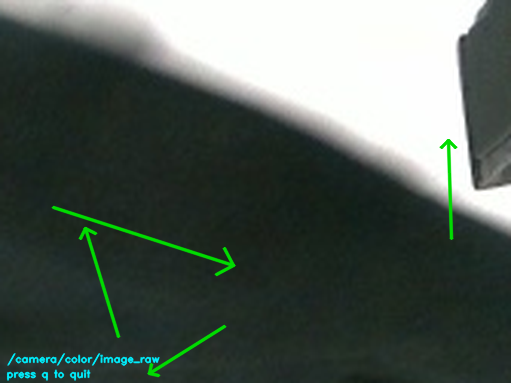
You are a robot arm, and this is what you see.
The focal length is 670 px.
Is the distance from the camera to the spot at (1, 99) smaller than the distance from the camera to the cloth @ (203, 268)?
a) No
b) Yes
b

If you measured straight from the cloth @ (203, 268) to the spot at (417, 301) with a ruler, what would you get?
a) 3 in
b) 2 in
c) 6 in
a

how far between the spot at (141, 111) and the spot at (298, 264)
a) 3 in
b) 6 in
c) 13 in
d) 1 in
a

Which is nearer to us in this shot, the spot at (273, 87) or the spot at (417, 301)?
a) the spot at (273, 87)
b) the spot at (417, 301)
a

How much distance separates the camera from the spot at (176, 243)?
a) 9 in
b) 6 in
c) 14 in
a

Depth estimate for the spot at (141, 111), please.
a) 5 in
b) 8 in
b

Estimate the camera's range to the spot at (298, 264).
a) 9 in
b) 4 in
a

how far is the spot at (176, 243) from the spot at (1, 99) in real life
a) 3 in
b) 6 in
a

